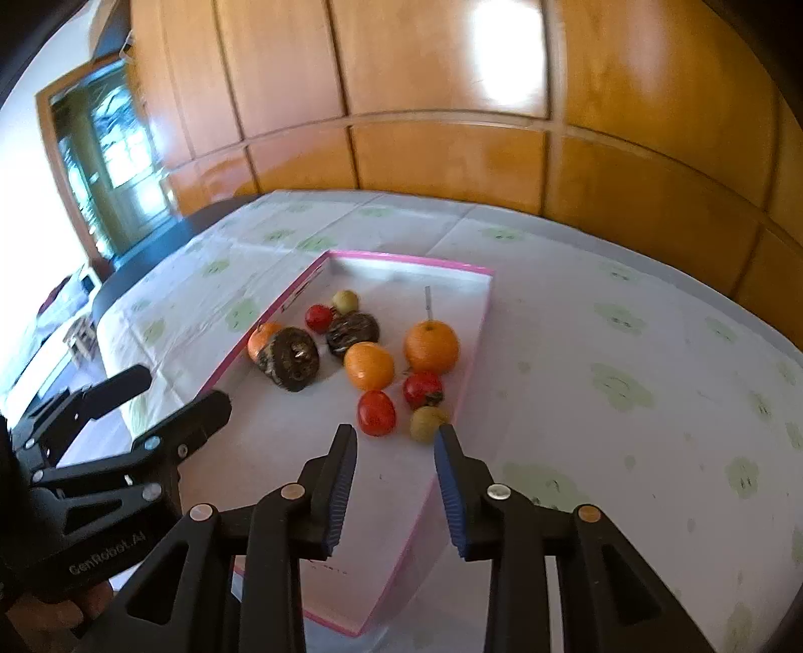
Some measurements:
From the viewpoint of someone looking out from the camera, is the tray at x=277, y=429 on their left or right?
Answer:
left
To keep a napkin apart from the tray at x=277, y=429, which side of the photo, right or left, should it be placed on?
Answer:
right
